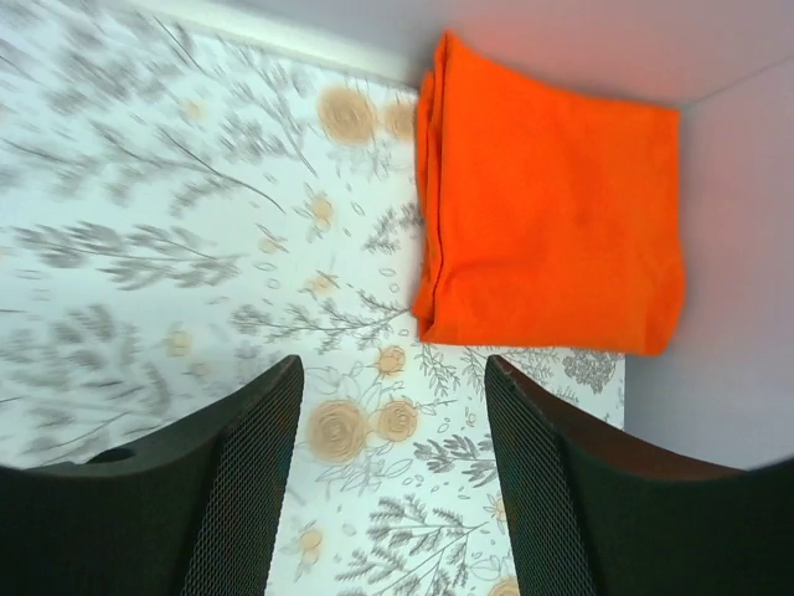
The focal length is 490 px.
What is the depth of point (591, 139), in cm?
37.0
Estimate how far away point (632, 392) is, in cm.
43.1
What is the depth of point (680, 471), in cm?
6.3
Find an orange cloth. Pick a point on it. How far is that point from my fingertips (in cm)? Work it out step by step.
Where the fingertips would meet: pixel (392, 366), depth ≈ 14.9 cm
Orange cloth: pixel (547, 183), depth ≈ 34.8 cm
Ahead = object depth − fingertip depth = 34.8 − 14.9 = 19.9 cm
Right of the fingertips ≈ 10.9 cm
Down from the fingertips ≈ -10.5 cm
Total distance = √(ahead² + right² + down²) = √(19.9² + 10.9² + (-10.5)²) = 25.0 cm
